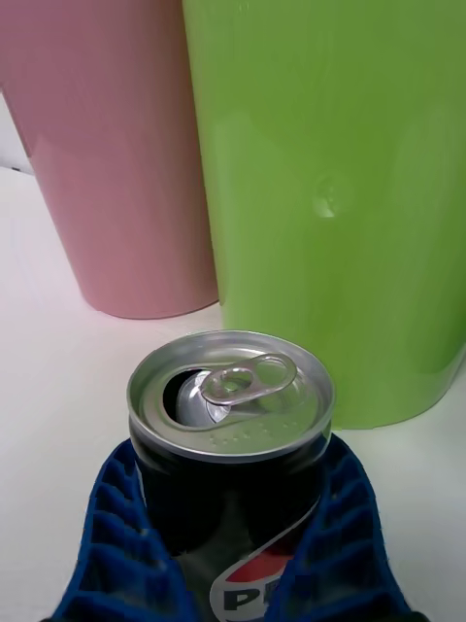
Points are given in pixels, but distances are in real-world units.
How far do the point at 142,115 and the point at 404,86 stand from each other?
0.141 m

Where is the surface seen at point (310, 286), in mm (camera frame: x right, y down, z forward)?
(33, -11, 156)

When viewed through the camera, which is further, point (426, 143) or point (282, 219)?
point (282, 219)

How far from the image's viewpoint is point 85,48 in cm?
18.1

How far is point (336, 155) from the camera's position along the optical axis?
121 millimetres

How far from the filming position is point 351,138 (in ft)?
0.381

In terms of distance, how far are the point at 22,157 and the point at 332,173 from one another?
63.8 centimetres

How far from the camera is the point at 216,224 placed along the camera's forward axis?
179 mm

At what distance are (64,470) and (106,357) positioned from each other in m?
0.083

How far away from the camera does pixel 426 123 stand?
0.110m

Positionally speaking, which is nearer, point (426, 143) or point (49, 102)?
point (426, 143)

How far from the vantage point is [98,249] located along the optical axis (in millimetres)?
257

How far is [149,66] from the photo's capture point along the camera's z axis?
18.8 centimetres

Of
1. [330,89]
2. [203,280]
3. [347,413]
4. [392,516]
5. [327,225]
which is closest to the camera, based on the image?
[330,89]

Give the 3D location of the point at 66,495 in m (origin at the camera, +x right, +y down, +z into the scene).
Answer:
(-0.079, 0.088, 0.185)

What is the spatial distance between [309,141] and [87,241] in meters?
0.181

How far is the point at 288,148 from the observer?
0.126 metres

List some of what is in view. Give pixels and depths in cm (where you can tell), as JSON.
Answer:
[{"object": "lime green bin", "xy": [334, 195], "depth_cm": 12.9}, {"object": "aluminum can", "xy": [229, 456]}, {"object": "pink bin", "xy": [107, 155], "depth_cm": 21.3}]
